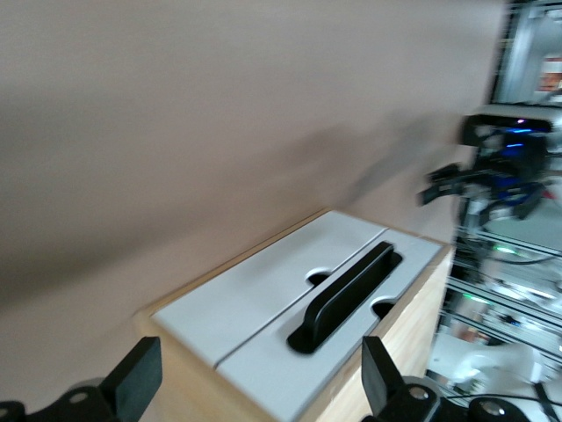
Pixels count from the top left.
Question: What's farther from the viewpoint: the surface at (x=77, y=229) or the surface at (x=147, y=374)?
Answer: The surface at (x=77, y=229)

Question: How far are the surface at (x=77, y=229) and the surface at (x=17, y=320) from each other? Don't use digits.
Answer: Eight centimetres

Question: For this image, determine the depth of the surface at (x=157, y=222). Don't use digits.
Answer: Thirty-four centimetres

Question: 60 centimetres — is the surface at (x=17, y=320) closer than that to the camera? Return a boolean.
Answer: True

Question: I want to know how far the surface at (x=356, y=141) is from the camera. Don't use digits.
Answer: Fifty-nine centimetres

Question: If you measured from the camera, would the surface at (x=54, y=118) or the surface at (x=356, y=155) be closer?
Answer: The surface at (x=54, y=118)

Question: Between the surface at (x=356, y=141) and the surface at (x=54, y=118), how far is it? Don't use digits.
Answer: Forty-five centimetres

